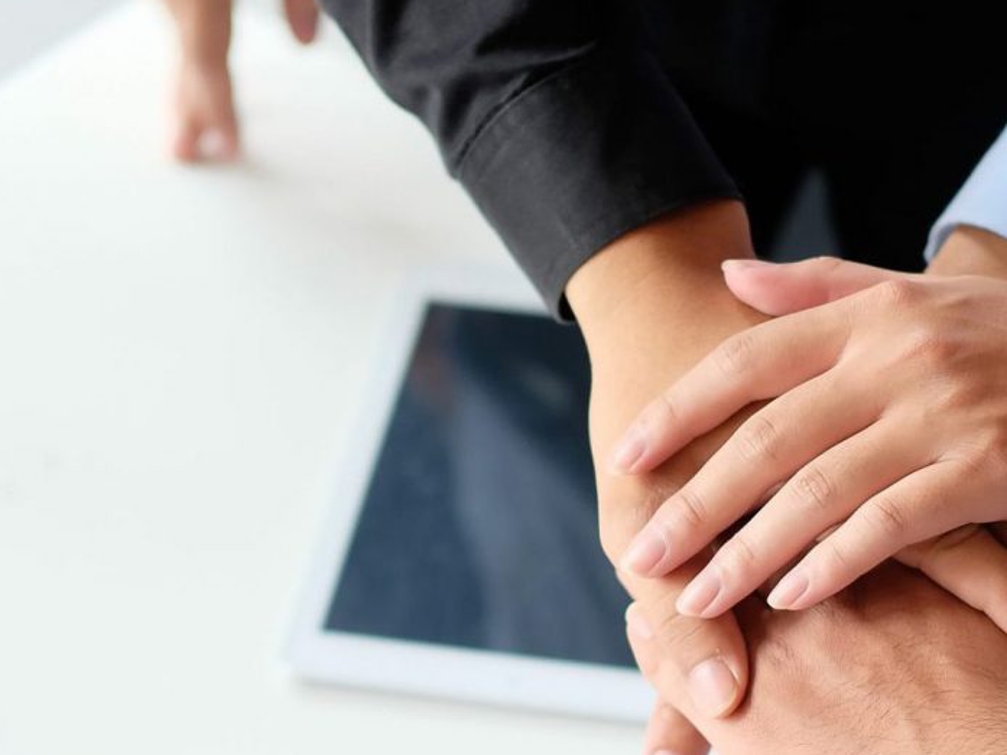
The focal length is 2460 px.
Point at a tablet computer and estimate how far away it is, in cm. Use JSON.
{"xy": [474, 517], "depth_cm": 89.8}
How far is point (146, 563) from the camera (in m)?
0.88
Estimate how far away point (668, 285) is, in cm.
86.5
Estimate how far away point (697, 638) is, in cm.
80.0
